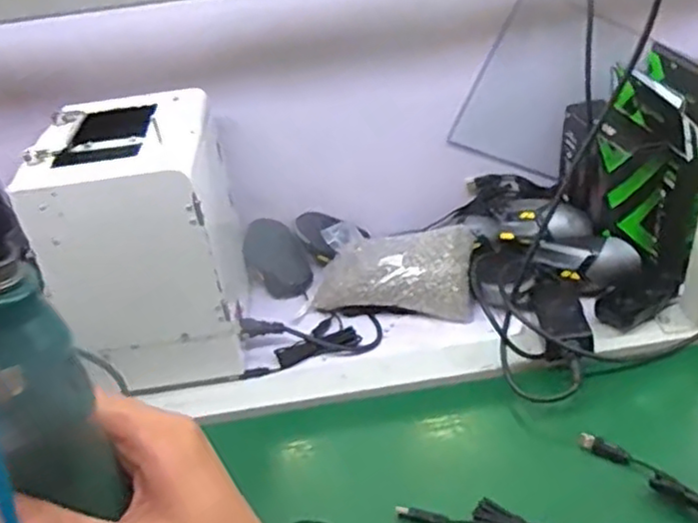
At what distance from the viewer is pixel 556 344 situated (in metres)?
0.724

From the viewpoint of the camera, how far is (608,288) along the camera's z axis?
0.810 m

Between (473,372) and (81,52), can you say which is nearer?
(473,372)

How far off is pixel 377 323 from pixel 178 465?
23.59 inches

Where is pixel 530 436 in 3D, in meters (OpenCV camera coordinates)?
(0.186, 0.180, 0.679)

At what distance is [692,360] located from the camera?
0.744 meters

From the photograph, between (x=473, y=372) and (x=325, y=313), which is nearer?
(x=473, y=372)

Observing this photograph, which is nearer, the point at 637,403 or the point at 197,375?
the point at 637,403

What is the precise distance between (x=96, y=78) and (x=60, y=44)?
0.180 ft

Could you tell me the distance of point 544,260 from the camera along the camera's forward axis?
82.4cm

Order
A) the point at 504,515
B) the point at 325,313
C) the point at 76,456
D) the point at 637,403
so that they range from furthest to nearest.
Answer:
1. the point at 325,313
2. the point at 637,403
3. the point at 504,515
4. the point at 76,456

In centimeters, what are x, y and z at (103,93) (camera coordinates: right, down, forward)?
(-31.2, -21.4, 85.3)

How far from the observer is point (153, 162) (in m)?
0.653

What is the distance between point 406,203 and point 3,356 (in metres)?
0.794

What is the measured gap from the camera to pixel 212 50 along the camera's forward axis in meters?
0.818

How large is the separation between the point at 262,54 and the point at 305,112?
0.096 metres

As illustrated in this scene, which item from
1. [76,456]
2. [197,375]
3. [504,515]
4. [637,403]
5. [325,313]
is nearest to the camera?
[76,456]

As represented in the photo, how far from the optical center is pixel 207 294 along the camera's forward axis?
0.713m

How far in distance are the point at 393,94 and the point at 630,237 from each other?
1.158 ft

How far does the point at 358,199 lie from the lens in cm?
95.9

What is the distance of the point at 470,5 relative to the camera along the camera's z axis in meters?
0.817

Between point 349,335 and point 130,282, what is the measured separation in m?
0.264

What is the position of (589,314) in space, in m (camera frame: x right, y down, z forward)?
(0.292, 0.065, 0.802)
